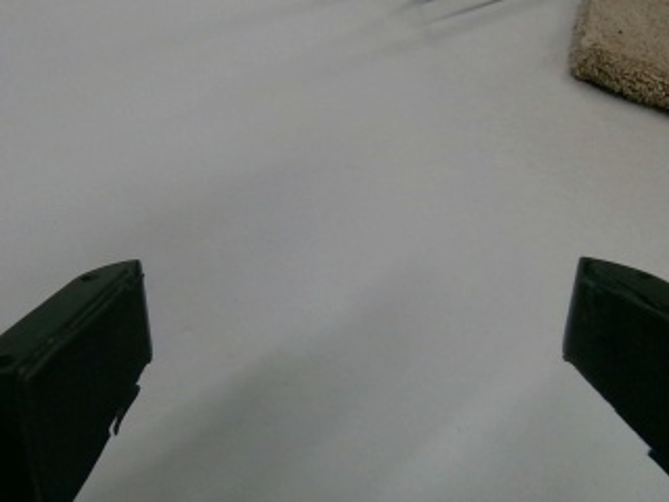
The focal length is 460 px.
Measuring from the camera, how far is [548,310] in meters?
0.168

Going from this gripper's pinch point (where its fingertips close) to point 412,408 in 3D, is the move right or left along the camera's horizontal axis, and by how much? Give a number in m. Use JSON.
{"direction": "right", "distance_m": 0.020}

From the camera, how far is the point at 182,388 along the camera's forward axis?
0.435 ft

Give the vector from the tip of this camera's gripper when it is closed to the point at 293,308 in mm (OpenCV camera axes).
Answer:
(-17, 12, 40)

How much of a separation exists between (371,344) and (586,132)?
0.557 ft

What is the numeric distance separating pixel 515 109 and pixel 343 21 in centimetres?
11.1

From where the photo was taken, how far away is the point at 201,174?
0.183 meters

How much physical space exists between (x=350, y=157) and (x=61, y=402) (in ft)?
0.521

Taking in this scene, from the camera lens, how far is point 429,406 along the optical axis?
0.141 metres

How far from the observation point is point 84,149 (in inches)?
7.18

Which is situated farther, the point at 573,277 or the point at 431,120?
the point at 431,120

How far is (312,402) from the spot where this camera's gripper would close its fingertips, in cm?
4.5

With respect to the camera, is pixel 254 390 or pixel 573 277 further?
pixel 573 277

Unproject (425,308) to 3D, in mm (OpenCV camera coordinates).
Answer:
(32, 20, 162)

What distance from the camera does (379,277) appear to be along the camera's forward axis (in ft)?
0.545

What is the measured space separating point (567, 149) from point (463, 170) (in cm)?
6.0

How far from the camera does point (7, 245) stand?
0.151m

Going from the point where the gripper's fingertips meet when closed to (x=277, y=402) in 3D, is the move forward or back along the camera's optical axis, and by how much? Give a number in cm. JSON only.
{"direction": "forward", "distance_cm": 2.1}

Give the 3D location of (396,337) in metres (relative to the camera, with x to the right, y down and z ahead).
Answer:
(0.020, 0.029, 0.153)

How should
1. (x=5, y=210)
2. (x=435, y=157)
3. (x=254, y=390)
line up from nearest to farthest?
(x=254, y=390) < (x=5, y=210) < (x=435, y=157)

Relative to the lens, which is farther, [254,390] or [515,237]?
[515,237]

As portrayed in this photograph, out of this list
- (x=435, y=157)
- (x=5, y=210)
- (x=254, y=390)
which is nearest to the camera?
(x=254, y=390)

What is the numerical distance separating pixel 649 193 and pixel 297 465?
197 mm

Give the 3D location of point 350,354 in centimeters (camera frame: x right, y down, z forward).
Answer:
(0.5, 3.3, 14.7)

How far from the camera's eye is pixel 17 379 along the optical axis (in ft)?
0.180

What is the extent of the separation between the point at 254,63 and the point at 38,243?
0.453ft

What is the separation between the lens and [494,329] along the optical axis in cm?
16.0
